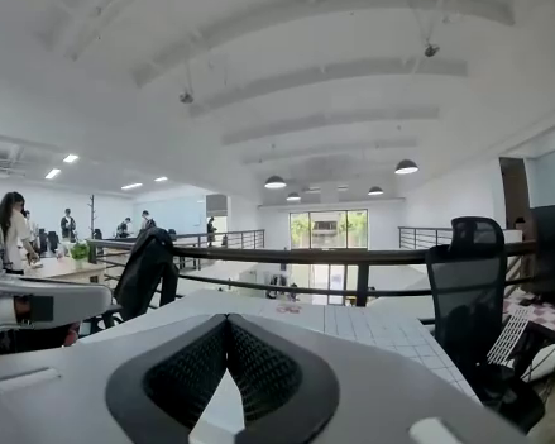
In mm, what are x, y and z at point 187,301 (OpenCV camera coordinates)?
(-459, 433, 892)

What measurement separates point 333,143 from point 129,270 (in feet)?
16.096

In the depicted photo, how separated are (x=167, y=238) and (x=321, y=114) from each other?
3.806 m

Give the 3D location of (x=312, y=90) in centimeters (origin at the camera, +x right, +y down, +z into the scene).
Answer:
(71.1, -225.2, 299.5)

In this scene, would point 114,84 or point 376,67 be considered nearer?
point 114,84

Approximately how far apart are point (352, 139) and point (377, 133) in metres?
0.605

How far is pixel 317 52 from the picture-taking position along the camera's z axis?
88.68 inches

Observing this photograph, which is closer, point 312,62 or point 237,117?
point 312,62

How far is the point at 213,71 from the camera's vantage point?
226.2 centimetres

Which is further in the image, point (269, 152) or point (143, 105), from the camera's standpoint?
point (269, 152)

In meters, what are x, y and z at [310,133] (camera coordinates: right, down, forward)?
(0.799, -1.975, 4.167)

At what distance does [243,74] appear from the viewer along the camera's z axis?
246.5cm

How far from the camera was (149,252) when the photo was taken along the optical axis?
103.7 centimetres

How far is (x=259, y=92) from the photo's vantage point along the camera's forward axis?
9.357ft

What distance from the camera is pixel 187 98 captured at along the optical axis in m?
1.958

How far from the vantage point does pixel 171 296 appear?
3.564 ft

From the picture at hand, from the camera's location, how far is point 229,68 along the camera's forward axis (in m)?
2.306

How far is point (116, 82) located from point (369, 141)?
17.428 ft

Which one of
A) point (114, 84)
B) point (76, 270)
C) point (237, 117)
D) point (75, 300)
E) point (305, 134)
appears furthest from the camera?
point (305, 134)

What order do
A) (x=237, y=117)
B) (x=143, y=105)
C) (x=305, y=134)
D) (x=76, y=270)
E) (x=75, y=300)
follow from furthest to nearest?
(x=305, y=134) > (x=237, y=117) > (x=143, y=105) > (x=76, y=270) > (x=75, y=300)

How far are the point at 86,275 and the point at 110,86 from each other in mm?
2685

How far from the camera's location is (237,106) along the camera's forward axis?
3195 mm

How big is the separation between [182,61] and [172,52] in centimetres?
19.6
